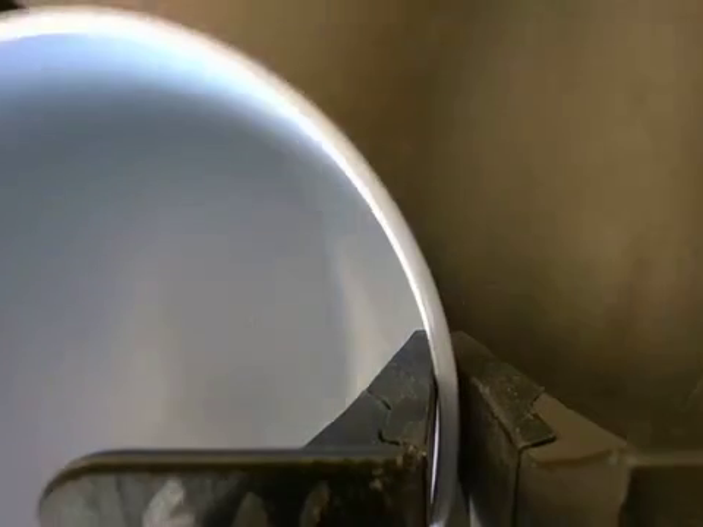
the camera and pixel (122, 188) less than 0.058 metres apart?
no
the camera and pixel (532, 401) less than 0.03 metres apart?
no
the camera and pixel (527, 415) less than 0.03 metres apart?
no
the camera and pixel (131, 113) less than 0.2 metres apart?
yes
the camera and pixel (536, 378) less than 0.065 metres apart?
no
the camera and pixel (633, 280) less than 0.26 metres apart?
yes
